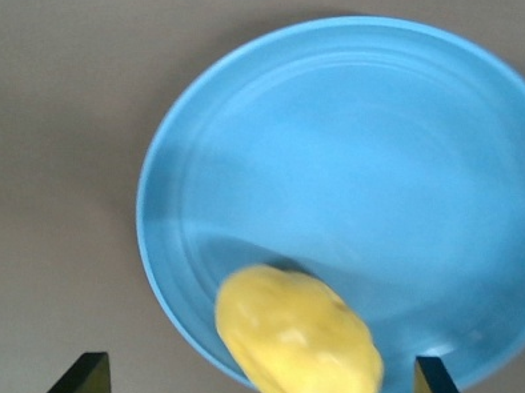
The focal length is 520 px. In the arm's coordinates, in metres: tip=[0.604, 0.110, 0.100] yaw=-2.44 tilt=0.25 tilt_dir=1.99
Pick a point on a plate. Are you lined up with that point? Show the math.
Plate: pixel (367, 153)
Going straight down, the gripper lands at: (290, 233)
Offset right in the image ≈ 0.036 m
Offset up in the image ≈ 0.041 m
Image right, in the arm's axes = (cos(yaw), sin(yaw)) = (cos(-2.44), sin(-2.44)) = (-0.764, -0.645)
Image up, in the arm's axes = (-sin(yaw), cos(yaw)) = (0.645, -0.764)
Move = offset right × image right + offset up × image up = 0.036 × (-0.764, -0.645) + 0.041 × (0.645, -0.764) = (-0.001, -0.055) m
New position = tip + move = (0.604, 0.110) + (-0.001, -0.055) = (0.603, 0.055) m
Length of the move = √((-0.001)² + (-0.055)²) = 0.055 m
Lined up (within 0.02 m)? 0.055 ≥ 0.02, so no
